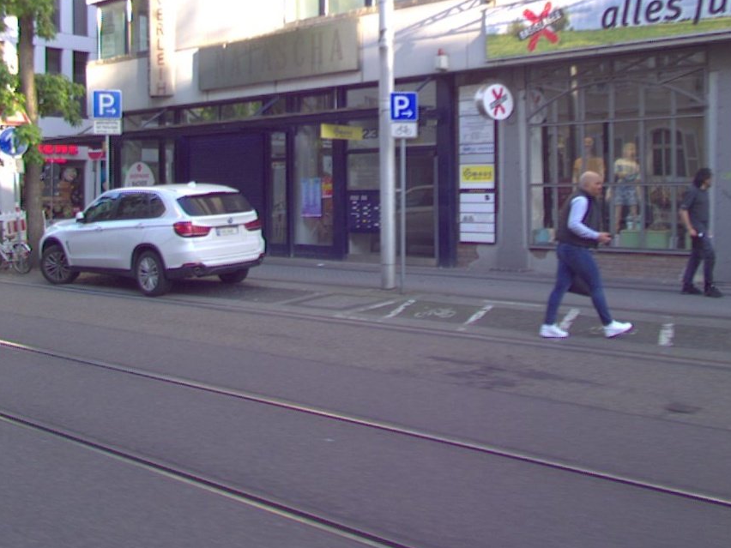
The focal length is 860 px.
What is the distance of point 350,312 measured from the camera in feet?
37.8

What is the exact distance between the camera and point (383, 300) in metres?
12.5

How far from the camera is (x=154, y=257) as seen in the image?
13520mm

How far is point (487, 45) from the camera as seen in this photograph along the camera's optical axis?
14898 mm

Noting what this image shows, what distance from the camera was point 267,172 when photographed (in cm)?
1932

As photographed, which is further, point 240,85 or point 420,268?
point 240,85

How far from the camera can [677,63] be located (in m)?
15.2

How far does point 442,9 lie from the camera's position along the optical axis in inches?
609

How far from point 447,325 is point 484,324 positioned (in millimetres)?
435

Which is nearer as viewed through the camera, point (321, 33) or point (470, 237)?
point (470, 237)

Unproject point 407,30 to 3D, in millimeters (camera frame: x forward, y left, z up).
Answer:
(15847, -796, 4466)

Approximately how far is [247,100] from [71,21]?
1923 centimetres

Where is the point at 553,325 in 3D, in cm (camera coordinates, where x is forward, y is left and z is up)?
(938, -203, -53)

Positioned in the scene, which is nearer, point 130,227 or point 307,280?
point 130,227

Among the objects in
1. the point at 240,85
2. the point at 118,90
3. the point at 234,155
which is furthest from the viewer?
the point at 118,90

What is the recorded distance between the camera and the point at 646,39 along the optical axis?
13.1m

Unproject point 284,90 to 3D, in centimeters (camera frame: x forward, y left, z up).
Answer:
(1825, 176, 388)

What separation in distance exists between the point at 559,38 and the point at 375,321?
245 inches

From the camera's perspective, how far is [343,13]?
17958 millimetres

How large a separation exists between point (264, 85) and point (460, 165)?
5.18 m

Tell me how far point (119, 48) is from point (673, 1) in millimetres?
15531

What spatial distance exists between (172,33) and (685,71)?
40.9 feet

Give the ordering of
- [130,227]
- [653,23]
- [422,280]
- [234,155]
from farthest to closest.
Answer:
1. [234,155]
2. [422,280]
3. [130,227]
4. [653,23]
